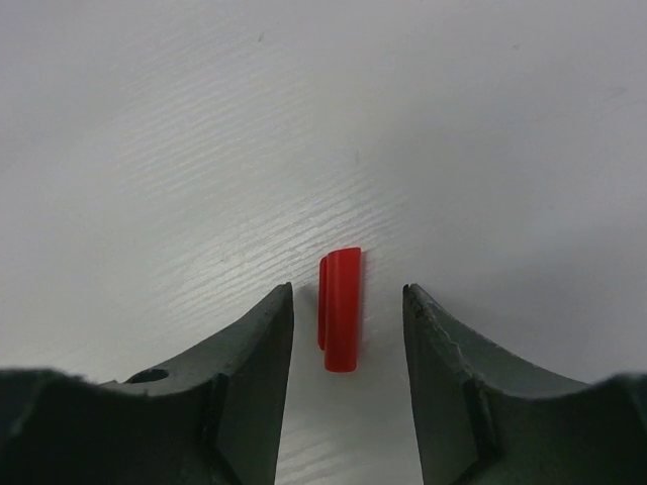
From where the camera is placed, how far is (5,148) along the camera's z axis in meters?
0.184

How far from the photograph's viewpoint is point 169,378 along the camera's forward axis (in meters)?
0.074

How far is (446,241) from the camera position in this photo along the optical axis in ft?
0.485

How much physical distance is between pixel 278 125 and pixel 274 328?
8.4 centimetres

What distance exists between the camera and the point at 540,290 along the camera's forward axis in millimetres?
141

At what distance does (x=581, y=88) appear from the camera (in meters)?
0.143

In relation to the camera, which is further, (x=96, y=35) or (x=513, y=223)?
(x=96, y=35)

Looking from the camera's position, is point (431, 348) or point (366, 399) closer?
point (431, 348)

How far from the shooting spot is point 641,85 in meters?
0.140

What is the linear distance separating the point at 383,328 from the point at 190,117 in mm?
107

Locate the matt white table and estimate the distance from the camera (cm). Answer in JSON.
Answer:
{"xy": [532, 152], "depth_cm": 14.5}

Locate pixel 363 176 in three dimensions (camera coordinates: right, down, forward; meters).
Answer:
(0.015, -0.024, 0.155)

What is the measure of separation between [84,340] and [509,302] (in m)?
0.156

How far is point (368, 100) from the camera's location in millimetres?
157

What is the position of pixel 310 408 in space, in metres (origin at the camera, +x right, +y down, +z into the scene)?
(-0.004, 0.058, 0.152)

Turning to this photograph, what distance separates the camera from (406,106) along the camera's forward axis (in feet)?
0.506

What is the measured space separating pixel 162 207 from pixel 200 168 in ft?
0.069

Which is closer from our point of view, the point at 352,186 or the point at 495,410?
the point at 495,410
